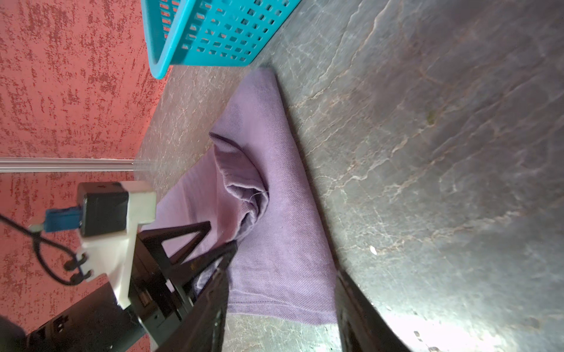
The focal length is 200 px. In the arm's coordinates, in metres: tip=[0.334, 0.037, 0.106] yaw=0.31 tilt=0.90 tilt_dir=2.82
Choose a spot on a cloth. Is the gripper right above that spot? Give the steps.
Cloth: at (245, 189)
Where the gripper would land: (364, 241)
Error right in the picture ≈ -0.116 m
Error up in the picture ≈ 0.035 m
Picture right, in the arm's axes = (cos(yaw), sin(yaw)) = (cos(0.31), sin(0.31)) = (0.952, 0.305)
Picture up, in the arm's axes = (-sin(yaw), cos(yaw)) = (-0.305, 0.952)
Move = error right × picture right + error up × picture up = -0.116 × (0.952, 0.305) + 0.035 × (-0.305, 0.952) = (-0.121, -0.002) m
Goal = tip + move = (0.334, 0.037) + (-0.121, -0.002) = (0.213, 0.035) m
Length of the move = √((-0.121)² + (-0.002)²) = 0.121 m
Lined up (within 0.02 m)? 0.121 ≥ 0.02, so no
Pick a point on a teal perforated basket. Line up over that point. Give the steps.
Teal perforated basket: at (196, 32)
Where the gripper would land: (364, 241)
Error right in the picture ≈ -0.107 m
Error up in the picture ≈ 0.168 m
Picture right, in the arm's axes = (cos(yaw), sin(yaw)) = (cos(0.31), sin(0.31)) = (0.952, 0.305)
Picture up, in the arm's axes = (-sin(yaw), cos(yaw)) = (-0.305, 0.952)
Move = error right × picture right + error up × picture up = -0.107 × (0.952, 0.305) + 0.168 × (-0.305, 0.952) = (-0.153, 0.127) m
Goal = tip + move = (0.334, 0.037) + (-0.153, 0.127) = (0.181, 0.164) m
Length of the move = √((-0.153)² + 0.127²) = 0.199 m
Lined up already (within 0.02 m)? 0.199 ≥ 0.02, so no
